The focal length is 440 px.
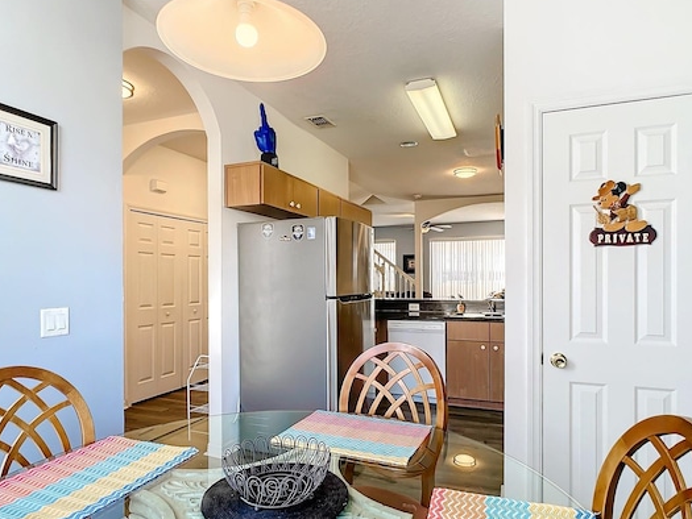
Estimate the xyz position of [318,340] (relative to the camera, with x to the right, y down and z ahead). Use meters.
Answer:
(-0.19, 0.57, 3.06)

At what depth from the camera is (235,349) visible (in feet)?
10.3

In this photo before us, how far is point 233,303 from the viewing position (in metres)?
3.17

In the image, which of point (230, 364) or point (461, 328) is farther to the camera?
point (461, 328)

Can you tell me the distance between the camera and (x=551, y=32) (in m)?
1.94

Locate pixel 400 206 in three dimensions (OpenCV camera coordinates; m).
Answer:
(1.05, -1.03, 8.71)

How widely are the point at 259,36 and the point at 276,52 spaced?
6cm

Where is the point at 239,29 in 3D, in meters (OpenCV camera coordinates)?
(-0.29, -0.62, 1.21)

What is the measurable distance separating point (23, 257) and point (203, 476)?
3.70ft

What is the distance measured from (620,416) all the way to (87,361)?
88.1 inches

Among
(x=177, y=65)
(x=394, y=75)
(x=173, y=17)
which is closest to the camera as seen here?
(x=173, y=17)

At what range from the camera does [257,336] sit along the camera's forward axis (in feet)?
10.3

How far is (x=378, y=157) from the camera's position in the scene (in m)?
5.17

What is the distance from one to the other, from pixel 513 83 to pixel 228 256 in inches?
81.9

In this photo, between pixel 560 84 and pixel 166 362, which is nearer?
pixel 560 84

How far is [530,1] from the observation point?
6.49 feet

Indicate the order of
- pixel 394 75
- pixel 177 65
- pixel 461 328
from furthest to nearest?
pixel 461 328
pixel 394 75
pixel 177 65

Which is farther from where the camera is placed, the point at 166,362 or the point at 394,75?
the point at 166,362

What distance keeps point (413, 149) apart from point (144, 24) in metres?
3.04

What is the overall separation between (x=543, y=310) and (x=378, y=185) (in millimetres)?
4923

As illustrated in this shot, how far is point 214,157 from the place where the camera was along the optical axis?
3071mm

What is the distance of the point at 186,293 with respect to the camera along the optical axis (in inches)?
200

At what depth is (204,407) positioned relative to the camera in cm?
369
